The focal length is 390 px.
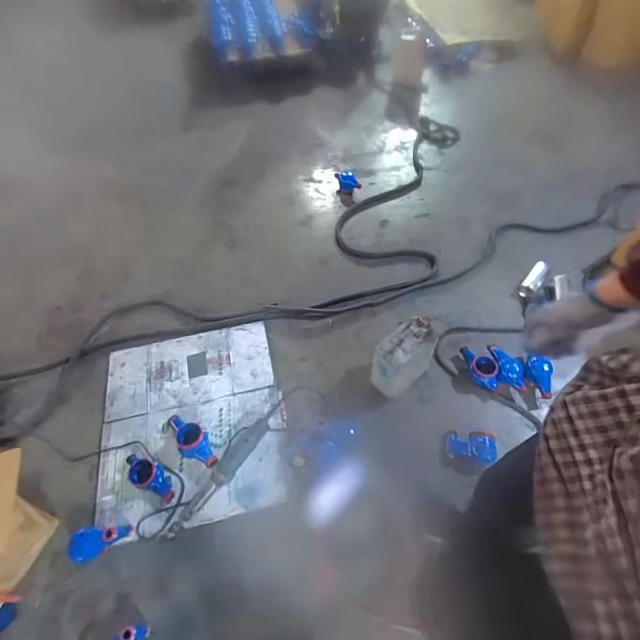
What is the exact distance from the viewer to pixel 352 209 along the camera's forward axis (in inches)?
66.17

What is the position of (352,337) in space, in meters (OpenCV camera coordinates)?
(0.117, 0.065, 1.420)

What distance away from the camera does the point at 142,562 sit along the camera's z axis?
41.06 inches

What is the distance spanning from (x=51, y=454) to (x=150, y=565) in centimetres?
46.0

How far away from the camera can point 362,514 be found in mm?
1137

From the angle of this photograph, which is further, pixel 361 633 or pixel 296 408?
pixel 296 408

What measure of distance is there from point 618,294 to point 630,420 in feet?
0.521

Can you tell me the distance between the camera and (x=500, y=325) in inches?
53.90

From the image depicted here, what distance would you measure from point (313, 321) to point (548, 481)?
1041 millimetres

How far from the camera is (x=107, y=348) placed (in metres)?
1.412

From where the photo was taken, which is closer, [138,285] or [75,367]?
[75,367]

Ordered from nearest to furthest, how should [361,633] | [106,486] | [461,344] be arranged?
[361,633]
[106,486]
[461,344]

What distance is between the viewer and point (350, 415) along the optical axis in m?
1.250

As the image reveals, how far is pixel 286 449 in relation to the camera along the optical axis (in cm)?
119.9

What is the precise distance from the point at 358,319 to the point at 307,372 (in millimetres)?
282

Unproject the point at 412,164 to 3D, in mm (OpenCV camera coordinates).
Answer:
(428, -716, 1804)

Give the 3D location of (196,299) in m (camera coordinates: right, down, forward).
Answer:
(-0.483, -0.080, 1.528)

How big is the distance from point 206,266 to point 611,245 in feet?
5.115

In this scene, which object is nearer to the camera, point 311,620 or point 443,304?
point 311,620

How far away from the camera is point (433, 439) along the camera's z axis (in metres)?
1.217

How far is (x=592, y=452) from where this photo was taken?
46.8 cm

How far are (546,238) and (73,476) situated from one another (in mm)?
1888

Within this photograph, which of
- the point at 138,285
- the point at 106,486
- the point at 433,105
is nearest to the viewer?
the point at 106,486
